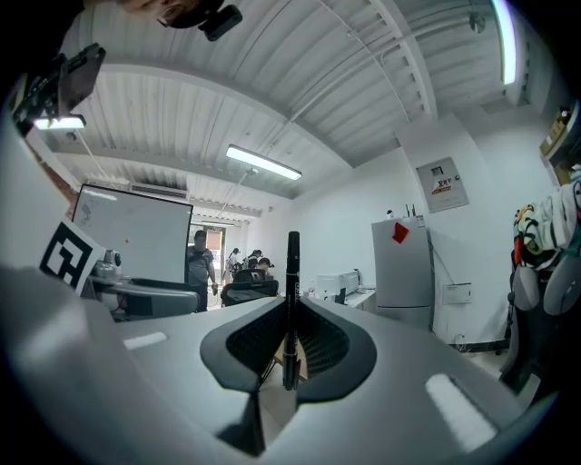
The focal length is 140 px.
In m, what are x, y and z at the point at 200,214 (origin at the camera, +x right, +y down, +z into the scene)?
(-3.247, -0.571, 4.191)

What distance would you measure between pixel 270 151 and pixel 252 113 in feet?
2.178

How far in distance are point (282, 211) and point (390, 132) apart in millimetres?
2870

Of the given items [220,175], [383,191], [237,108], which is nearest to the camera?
[237,108]

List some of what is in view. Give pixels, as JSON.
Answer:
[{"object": "black marker", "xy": [293, 309]}]

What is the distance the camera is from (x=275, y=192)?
3072mm

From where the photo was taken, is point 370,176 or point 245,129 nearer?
point 245,129

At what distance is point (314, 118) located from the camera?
4.679 feet

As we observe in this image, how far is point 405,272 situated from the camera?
3.227ft

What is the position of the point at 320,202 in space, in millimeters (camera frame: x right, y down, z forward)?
(519, -545, 2581)

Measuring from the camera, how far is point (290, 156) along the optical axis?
2116 millimetres

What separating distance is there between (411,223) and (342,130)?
1.493m

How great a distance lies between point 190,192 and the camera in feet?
9.836

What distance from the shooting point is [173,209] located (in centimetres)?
101.3

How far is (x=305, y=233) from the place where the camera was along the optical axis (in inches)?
111.23

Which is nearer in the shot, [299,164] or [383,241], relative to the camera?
[383,241]

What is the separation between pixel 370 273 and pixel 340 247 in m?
0.621

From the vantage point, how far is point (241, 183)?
102.20 inches
